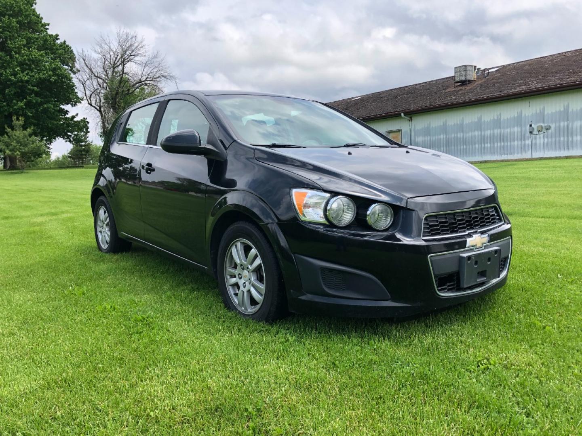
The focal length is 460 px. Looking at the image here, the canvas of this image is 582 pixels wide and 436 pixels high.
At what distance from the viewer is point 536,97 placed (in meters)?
20.9

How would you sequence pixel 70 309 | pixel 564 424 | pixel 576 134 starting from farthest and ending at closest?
pixel 576 134, pixel 70 309, pixel 564 424

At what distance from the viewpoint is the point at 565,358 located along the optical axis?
2447 mm

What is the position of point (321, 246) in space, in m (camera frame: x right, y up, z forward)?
(0.17, -0.16, 2.62)

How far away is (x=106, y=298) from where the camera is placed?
3621 mm

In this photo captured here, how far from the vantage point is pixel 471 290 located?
278cm

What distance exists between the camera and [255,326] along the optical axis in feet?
9.59

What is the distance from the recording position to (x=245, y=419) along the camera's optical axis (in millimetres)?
2002

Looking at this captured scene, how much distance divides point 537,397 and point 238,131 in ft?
8.11

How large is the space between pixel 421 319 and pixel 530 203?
244 inches

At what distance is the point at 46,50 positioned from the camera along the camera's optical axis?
115ft

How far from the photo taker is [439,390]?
7.14 ft

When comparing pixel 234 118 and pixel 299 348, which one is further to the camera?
pixel 234 118

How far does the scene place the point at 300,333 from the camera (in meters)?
2.85

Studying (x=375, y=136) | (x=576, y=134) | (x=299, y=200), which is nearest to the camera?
(x=299, y=200)

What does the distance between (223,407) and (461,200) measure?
1803 millimetres

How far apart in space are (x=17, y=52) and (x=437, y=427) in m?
38.2

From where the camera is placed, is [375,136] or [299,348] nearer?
[299,348]

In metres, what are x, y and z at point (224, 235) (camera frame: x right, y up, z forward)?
(-0.46, -0.12, 3.21)

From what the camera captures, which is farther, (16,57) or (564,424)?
(16,57)

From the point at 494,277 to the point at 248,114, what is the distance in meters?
2.16

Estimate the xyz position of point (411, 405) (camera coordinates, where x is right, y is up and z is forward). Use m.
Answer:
(0.54, -0.84, 2.07)

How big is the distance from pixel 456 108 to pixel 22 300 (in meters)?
23.9
